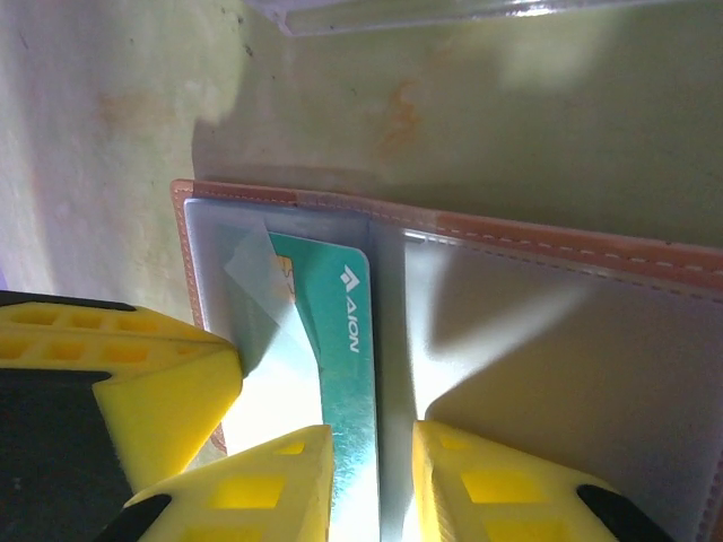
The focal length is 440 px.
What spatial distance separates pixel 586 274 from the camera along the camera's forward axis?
2.71 inches

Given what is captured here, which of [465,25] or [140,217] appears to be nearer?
[465,25]

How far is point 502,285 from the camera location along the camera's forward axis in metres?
0.079

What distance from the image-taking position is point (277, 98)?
0.106 metres

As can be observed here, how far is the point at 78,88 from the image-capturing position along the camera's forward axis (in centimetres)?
19.0

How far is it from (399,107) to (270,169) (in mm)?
44

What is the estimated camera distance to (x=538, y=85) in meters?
0.066

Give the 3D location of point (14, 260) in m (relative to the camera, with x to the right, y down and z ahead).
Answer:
(-0.329, -0.011, 0.408)

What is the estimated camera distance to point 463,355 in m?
0.088

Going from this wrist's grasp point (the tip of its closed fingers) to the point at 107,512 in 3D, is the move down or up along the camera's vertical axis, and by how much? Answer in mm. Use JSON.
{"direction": "down", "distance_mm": 17}

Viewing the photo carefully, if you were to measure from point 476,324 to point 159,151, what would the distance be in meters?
0.128

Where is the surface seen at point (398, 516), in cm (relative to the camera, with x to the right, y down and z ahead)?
(0.9, 6.5, 11.7)

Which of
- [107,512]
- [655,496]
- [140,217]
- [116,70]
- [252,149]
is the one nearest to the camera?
[655,496]

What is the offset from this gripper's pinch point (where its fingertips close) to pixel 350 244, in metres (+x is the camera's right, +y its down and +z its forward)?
(-0.005, -0.042, 0.004)

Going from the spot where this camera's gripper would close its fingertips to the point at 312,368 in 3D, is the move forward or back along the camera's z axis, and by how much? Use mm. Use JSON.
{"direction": "forward", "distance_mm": 20}

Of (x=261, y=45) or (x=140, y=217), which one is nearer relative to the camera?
(x=261, y=45)

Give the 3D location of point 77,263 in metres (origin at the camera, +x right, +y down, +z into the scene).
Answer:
(-0.175, -0.005, 0.265)

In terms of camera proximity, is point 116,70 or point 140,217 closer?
point 116,70

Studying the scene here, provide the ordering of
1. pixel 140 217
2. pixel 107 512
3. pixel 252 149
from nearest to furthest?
pixel 107 512
pixel 252 149
pixel 140 217

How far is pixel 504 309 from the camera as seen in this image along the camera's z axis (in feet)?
0.263

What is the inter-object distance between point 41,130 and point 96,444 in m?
0.225

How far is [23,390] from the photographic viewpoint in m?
0.084

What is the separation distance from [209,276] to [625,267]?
0.376 feet

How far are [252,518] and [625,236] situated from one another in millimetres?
66

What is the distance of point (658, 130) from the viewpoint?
58 millimetres

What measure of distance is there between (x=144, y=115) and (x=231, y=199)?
6.0cm

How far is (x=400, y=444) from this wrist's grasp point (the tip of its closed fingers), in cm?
1.8
